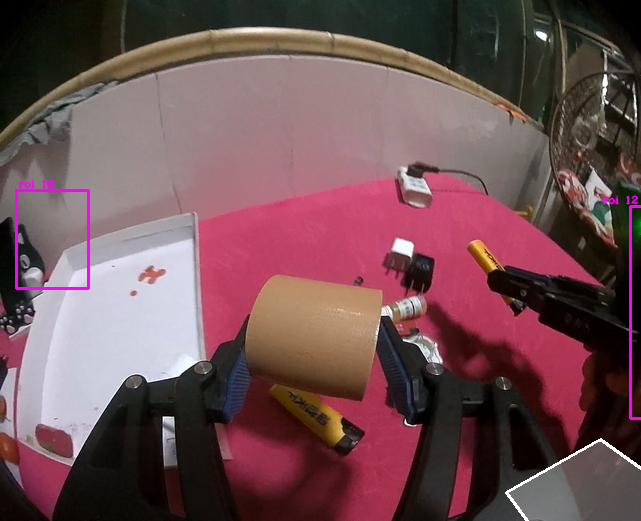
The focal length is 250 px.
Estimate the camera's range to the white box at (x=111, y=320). Around 209 mm
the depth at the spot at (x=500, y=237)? Around 357 mm
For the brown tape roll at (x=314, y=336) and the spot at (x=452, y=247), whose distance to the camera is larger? The spot at (x=452, y=247)
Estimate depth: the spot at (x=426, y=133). Around 481 mm
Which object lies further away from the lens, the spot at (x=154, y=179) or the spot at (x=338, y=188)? The spot at (x=338, y=188)
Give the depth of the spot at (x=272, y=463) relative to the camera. Around 134 mm
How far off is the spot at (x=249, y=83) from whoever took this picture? Around 276 mm
